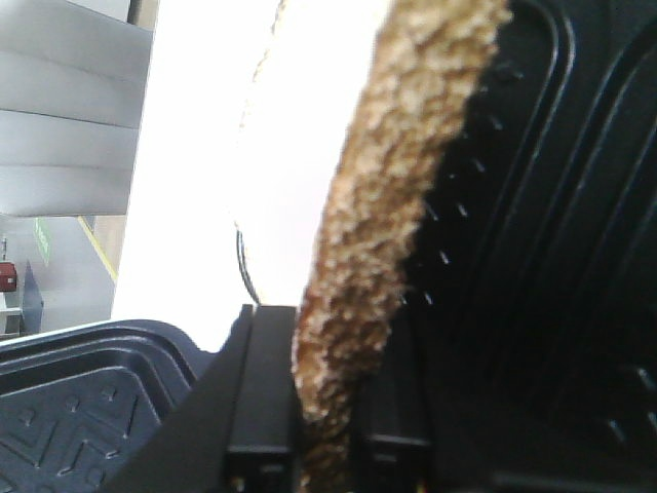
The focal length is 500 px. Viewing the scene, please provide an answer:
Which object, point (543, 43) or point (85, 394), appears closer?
point (543, 43)

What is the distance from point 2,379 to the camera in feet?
0.543

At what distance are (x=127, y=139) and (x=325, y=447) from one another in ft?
4.353

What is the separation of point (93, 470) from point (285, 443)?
98 millimetres

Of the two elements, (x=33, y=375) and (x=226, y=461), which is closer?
(x=226, y=461)

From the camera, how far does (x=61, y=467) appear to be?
0.469 ft

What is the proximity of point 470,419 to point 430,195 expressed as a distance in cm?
7.6

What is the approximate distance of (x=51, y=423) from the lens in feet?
0.511

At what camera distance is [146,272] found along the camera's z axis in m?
0.458

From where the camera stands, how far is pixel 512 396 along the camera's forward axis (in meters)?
0.118

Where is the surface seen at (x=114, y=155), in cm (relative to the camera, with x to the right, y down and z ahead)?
(-53.5, -16.9, 126.0)

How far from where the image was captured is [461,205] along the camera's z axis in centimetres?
13.1

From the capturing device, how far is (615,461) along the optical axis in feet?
0.222

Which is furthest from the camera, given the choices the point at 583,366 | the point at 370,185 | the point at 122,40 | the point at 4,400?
the point at 122,40

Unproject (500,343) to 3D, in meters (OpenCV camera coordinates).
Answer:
(0.041, 0.028, 0.120)

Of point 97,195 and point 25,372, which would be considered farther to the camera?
point 97,195

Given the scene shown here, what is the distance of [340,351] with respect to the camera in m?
0.081

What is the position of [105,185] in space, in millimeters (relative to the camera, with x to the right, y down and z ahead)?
(-535, -91, 1210)

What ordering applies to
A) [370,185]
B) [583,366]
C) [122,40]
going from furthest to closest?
1. [122,40]
2. [583,366]
3. [370,185]

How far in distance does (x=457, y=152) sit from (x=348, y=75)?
0.051m

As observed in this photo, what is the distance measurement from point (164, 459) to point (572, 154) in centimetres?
9.5

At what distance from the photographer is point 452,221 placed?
0.134 meters
